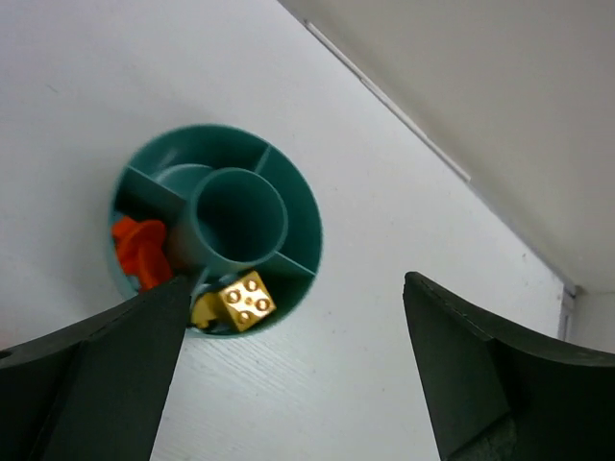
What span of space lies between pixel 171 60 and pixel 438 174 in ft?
1.194

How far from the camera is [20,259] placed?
27.0cm

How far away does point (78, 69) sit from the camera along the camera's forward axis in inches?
12.64

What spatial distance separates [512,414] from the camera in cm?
6.9

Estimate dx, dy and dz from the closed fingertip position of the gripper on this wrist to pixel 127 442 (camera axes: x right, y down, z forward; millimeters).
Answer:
(-42, 35, -52)

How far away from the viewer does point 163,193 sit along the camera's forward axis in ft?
0.805

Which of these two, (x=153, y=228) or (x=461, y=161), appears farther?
(x=461, y=161)

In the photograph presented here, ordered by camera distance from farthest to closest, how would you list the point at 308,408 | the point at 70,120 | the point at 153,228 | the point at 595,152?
the point at 595,152 > the point at 308,408 > the point at 70,120 > the point at 153,228

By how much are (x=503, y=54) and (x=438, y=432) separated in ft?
1.461

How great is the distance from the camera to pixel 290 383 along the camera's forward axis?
0.349 m

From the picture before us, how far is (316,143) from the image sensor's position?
0.433 m

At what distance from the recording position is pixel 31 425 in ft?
0.213

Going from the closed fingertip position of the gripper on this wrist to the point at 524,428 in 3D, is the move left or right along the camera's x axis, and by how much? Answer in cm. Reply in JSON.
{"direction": "right", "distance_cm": 4.3}

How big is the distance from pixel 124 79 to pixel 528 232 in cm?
60.6

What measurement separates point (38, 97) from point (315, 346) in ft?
1.050

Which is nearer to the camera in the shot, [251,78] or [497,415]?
[497,415]

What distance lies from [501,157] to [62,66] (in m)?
0.530

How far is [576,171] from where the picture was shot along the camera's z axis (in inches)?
19.60

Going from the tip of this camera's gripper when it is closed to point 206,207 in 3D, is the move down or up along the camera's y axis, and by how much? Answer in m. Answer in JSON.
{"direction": "up", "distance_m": 0.039}

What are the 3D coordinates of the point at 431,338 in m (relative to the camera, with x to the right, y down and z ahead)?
(0.037, 0.032, 0.114)

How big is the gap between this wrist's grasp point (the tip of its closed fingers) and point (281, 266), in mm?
128

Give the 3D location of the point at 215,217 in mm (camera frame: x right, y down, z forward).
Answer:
(-77, -13, 311)

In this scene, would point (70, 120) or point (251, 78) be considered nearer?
point (70, 120)

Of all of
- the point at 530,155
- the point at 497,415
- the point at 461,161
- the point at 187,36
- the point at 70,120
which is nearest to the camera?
the point at 497,415

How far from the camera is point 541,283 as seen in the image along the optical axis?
592 millimetres

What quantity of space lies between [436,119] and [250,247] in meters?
0.374

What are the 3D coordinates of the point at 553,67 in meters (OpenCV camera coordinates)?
(0.267, -0.181, 0.411)
